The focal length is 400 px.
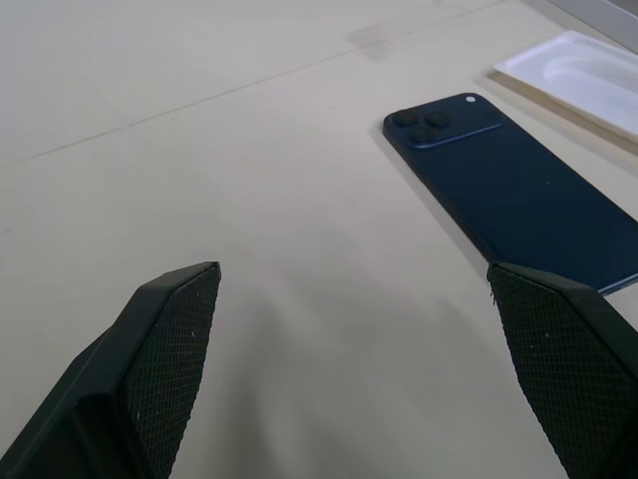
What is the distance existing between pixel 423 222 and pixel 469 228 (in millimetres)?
23

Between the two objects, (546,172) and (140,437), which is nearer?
(140,437)

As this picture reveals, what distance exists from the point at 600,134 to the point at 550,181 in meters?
0.07

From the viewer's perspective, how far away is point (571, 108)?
0.838 feet

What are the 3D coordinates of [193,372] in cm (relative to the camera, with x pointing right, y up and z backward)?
(-2.6, -2.7, -8.1)

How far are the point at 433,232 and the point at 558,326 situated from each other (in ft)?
0.42

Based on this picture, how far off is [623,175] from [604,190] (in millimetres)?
18

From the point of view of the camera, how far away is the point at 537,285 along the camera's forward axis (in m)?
0.08

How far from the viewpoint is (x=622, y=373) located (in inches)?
2.40

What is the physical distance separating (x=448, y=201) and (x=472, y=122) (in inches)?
2.63

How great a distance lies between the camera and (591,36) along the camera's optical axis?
1.013 ft

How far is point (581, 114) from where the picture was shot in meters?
0.25

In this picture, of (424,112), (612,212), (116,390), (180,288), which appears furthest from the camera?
(424,112)

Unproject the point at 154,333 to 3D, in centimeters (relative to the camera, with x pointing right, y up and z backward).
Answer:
(-2.8, -1.5, -6.5)

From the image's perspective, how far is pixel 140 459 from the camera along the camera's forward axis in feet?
0.20

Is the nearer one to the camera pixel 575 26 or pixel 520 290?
pixel 520 290

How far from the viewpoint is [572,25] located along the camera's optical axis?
0.32m

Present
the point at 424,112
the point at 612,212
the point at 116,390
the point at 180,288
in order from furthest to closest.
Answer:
the point at 424,112, the point at 612,212, the point at 180,288, the point at 116,390

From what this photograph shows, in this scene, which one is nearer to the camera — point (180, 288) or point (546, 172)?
point (180, 288)

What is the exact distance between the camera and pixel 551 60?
0.29m

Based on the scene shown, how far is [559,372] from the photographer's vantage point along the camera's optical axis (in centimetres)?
7.3

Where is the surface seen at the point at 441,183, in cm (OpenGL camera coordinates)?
(6.6, 3.2, -21.4)
